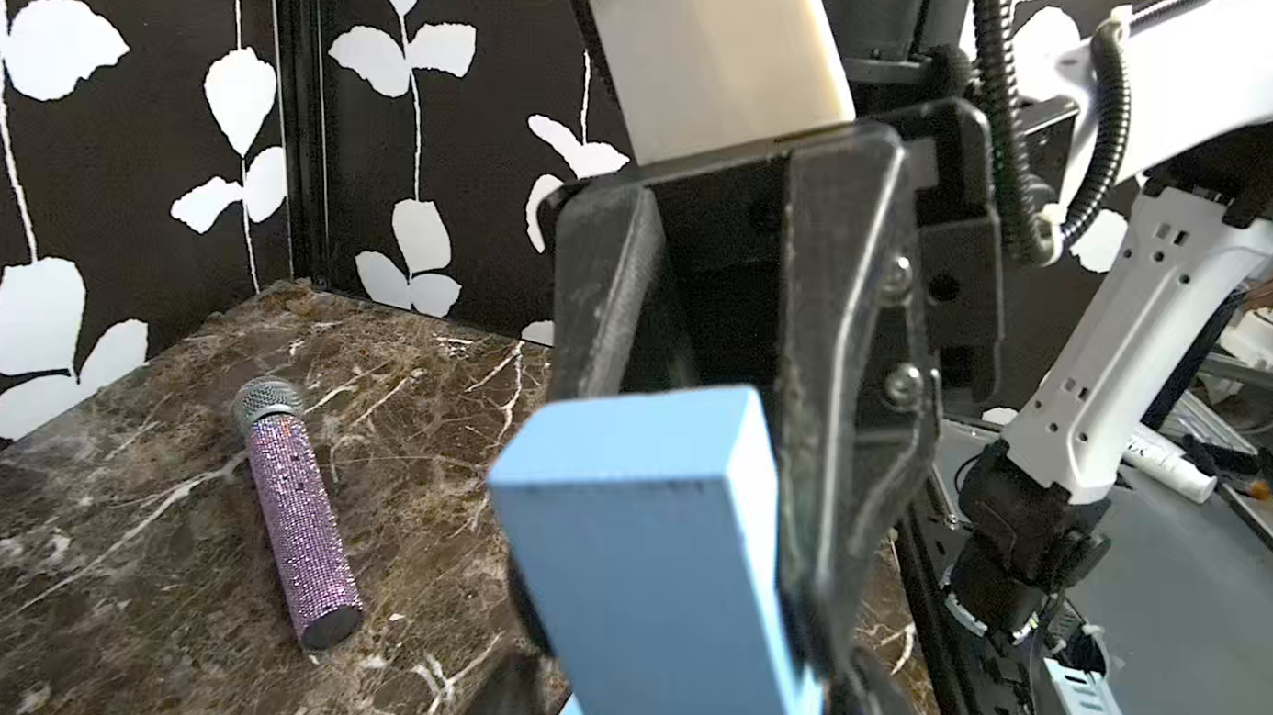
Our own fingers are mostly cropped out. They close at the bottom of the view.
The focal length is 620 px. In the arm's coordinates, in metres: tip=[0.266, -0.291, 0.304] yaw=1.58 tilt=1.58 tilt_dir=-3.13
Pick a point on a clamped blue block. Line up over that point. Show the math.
Clamped blue block: at (633, 484)
Going straight down, the gripper lands at: (677, 673)
Error right in the image ≈ -0.013 m
Error up in the image ≈ -0.013 m (as if seen from straight overhead; perspective puts the point's pixel above the landing spot)
Image right, in the arm's axes = (cos(yaw), sin(yaw)) = (cos(1.58), sin(1.58)) = (-0.009, 1.000)
Image up, in the arm's axes = (-sin(yaw), cos(yaw)) = (-1.000, -0.009)
Move = error right × image right + error up × image up = -0.013 × (-0.009, 1.000) + (-0.013) × (-1.000, -0.009) = (0.013, -0.013) m
Target = tip + move = (0.266, -0.291) + (0.013, -0.013) = (0.279, -0.304) m
Distance to move = √(0.013² + (-0.013)²) = 0.018 m
Lined up before moving (within 0.02 m)? 0.018 < 0.02, so yes
